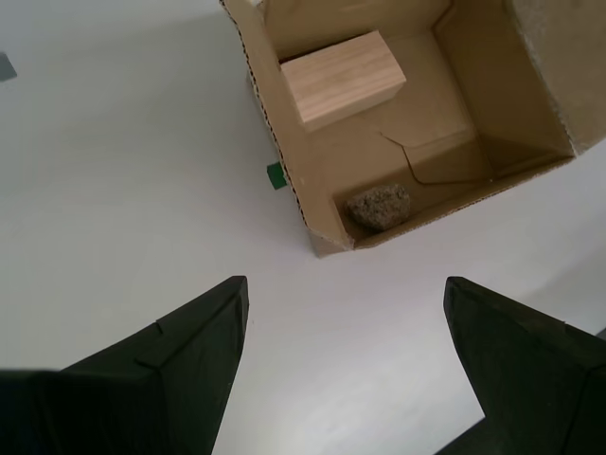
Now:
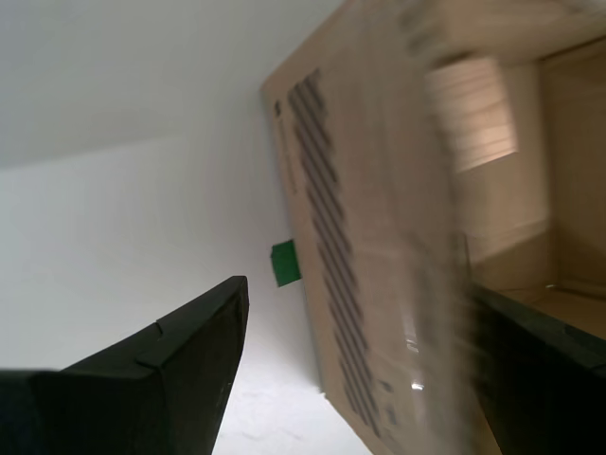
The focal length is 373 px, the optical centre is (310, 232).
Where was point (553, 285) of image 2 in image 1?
[492, 179]
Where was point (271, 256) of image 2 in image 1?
[267, 172]
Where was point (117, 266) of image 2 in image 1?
[182, 183]
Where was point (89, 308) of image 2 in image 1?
[170, 206]
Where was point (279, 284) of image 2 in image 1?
[276, 188]
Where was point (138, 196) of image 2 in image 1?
[188, 145]
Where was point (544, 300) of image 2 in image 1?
[483, 187]
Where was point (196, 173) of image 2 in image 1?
[217, 130]
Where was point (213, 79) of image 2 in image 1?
[219, 80]
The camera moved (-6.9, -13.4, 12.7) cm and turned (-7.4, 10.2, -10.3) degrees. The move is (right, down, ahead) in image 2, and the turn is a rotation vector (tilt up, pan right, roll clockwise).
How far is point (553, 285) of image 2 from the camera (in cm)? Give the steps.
Match in image 1: (492, 179)
Lens distortion: small
Without the rotation = (492, 179) rotated by (7.4, -10.2, 10.3) degrees = (429, 161)
Disparity in x = 429 - 553 = -124 px
Pixels from centre = 429 - 310 = 119 px
Depth = (focal length * move right - pixels from centre * move ahead) / disparity = (373 * (-6.9) - 119 * 12.7) / (-124) = (-2573.7 - 1511.3) / (-124) = -4085 / (-124) = 32.9 cm
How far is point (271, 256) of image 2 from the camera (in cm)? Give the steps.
Match in image 1: (267, 172)
Lens distortion: small
Without the rotation = (267, 172) rotated by (7.4, -10.2, 10.3) degrees = (212, 105)
Disparity in y = 105 - 256 = -151 px
Pixels from centre = 105 - 232 = -127 px
Depth = (focal length * move down - pixels from centre * move ahead) / disparity = (373 * (-13.4) - (-127) * 12.7) / (-151) = (-4998.2 - (-1612.9)) / (-151) = -3385.3 / (-151) = 22.4 cm
